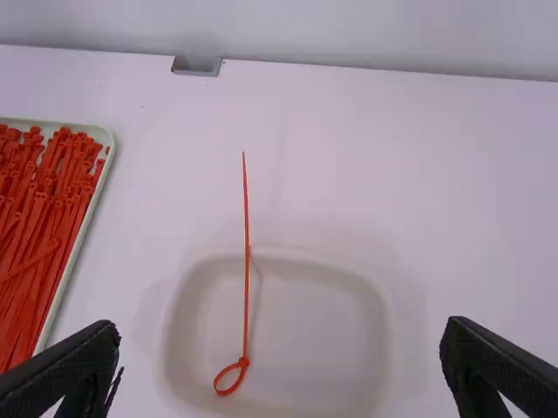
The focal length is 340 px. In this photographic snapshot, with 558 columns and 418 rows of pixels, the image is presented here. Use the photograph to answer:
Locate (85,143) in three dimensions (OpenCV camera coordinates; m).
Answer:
(-0.225, -0.081, 0.392)

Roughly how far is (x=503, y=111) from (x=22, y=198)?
21.74 inches

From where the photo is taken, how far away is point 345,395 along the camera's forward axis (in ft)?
0.94

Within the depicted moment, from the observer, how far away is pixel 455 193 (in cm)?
36.0

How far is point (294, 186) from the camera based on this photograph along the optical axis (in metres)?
0.37

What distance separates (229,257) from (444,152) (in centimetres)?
26.2

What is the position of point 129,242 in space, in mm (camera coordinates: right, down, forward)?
(-157, 31, 355)

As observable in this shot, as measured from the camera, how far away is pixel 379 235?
1.135 ft

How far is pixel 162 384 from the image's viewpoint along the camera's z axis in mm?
269

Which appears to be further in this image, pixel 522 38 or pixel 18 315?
pixel 522 38

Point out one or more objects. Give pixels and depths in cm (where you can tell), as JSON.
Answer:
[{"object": "fastened red cable tie", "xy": [246, 279]}, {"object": "small grey bracket", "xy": [195, 65], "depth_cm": 45.0}, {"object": "white dish", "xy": [383, 296], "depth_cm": 28.5}]

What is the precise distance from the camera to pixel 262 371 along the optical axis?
300 mm

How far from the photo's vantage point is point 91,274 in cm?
34.4

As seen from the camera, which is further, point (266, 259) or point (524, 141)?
point (524, 141)

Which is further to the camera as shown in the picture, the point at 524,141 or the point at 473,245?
the point at 524,141

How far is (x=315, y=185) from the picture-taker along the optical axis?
14.59 inches

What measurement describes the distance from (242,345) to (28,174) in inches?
11.95

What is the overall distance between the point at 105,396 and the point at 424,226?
12.76 inches
